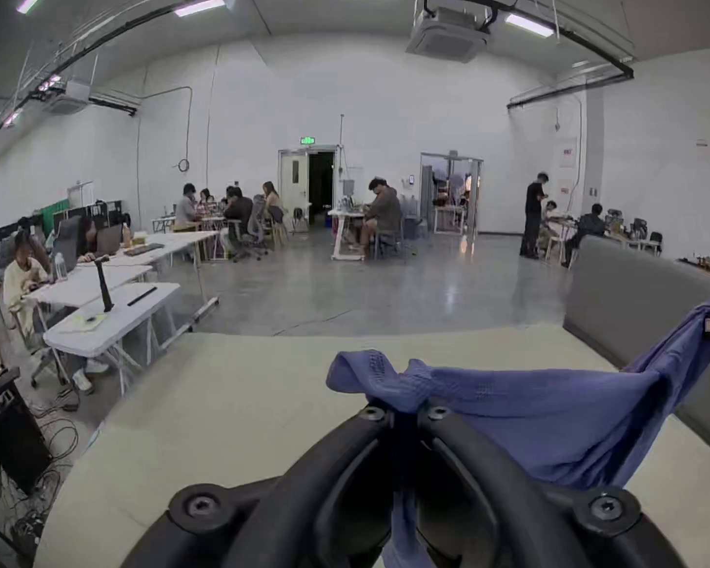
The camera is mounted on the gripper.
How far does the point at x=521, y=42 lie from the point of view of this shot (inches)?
It's 163.9 in away.
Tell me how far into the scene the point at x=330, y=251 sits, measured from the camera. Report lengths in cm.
501.7 cm.
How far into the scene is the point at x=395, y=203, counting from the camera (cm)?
I'd say 394.0 cm.
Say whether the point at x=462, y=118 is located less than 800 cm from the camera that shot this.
Yes.
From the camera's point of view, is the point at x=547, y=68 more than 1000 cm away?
No.
